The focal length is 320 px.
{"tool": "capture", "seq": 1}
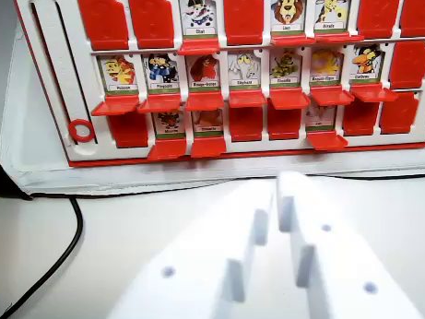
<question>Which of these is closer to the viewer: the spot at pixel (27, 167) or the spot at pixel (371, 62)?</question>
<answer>spot at pixel (371, 62)</answer>
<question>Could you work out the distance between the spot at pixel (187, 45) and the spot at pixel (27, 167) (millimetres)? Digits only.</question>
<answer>180</answer>
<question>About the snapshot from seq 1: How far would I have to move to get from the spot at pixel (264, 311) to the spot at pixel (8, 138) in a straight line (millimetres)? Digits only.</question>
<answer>267</answer>
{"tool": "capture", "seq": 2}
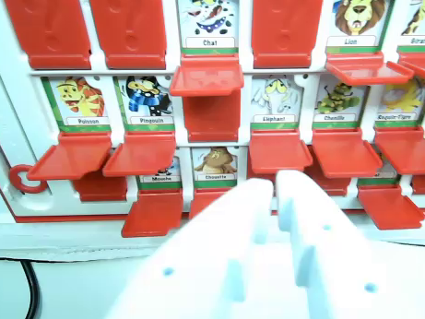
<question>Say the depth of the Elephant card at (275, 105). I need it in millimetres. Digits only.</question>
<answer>160</answer>
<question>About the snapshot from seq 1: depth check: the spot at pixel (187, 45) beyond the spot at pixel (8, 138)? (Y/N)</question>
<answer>N.</answer>
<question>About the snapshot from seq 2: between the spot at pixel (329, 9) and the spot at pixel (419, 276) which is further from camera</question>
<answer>spot at pixel (419, 276)</answer>
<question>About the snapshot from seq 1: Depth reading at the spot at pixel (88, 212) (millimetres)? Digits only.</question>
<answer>291</answer>
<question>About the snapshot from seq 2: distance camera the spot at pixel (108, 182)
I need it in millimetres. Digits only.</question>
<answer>184</answer>
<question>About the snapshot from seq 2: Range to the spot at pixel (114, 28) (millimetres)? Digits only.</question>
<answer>132</answer>
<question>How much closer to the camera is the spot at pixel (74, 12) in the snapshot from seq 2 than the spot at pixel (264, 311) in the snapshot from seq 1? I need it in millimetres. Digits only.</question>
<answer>134</answer>
